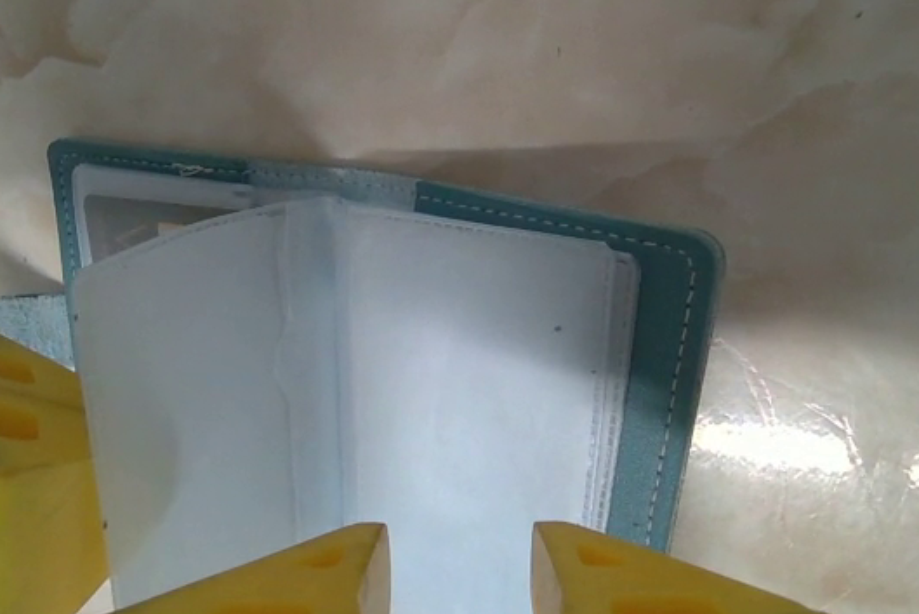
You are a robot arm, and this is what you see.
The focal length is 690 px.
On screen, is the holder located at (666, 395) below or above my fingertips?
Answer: The holder located at (666, 395) appears above the fingertips in the picture.
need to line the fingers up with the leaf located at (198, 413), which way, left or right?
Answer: For the leaf located at (198, 413), it's left.
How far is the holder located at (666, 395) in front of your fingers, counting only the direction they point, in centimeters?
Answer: 3.8 cm in the pointing direction.
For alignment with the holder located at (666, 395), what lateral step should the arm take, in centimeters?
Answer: Around 3.9 cm right.
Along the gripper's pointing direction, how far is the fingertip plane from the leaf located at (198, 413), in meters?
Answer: 0.028 m more.
